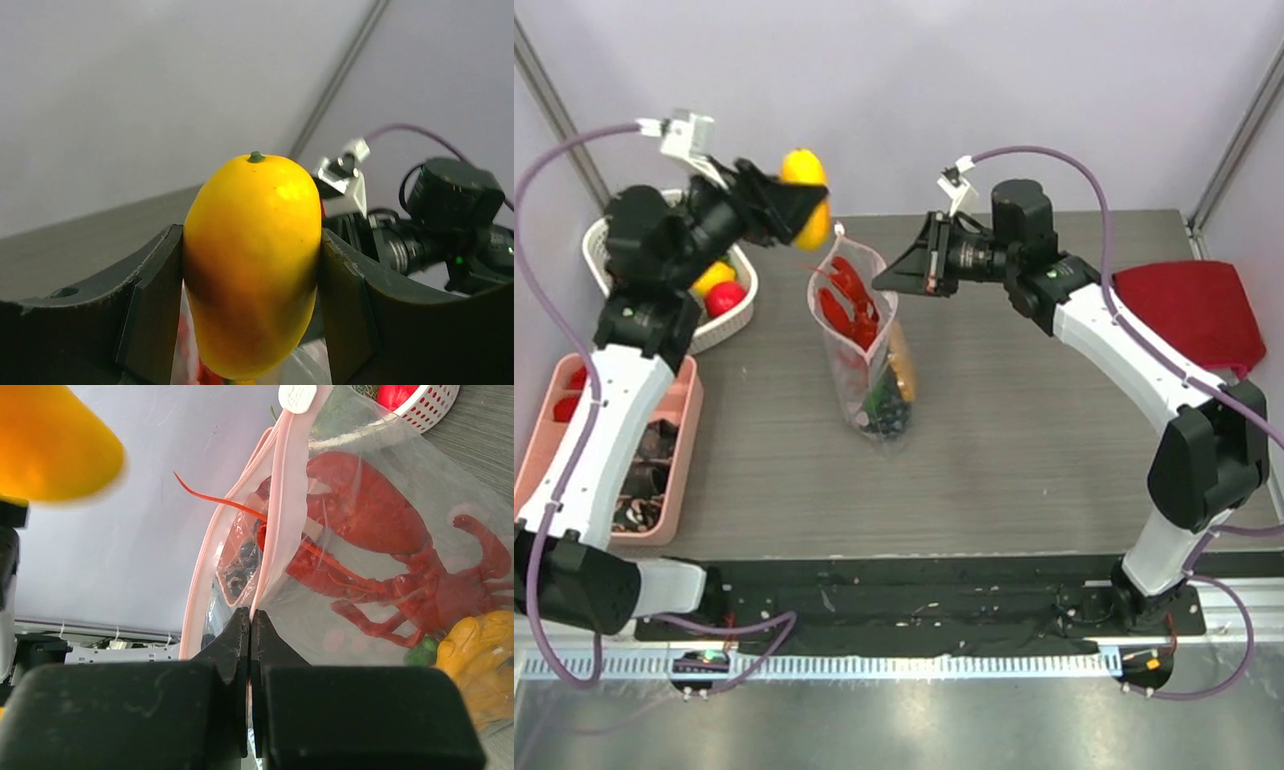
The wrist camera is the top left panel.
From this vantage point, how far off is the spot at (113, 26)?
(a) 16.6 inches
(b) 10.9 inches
a
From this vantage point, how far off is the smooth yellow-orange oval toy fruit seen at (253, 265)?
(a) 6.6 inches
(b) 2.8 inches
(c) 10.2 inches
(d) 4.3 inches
d
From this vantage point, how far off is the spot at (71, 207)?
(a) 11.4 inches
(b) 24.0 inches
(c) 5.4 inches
b
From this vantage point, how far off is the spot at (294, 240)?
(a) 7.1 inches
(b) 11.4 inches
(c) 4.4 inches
c
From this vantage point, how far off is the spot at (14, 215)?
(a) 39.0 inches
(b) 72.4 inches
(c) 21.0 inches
c
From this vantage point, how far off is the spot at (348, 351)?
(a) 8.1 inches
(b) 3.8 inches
b
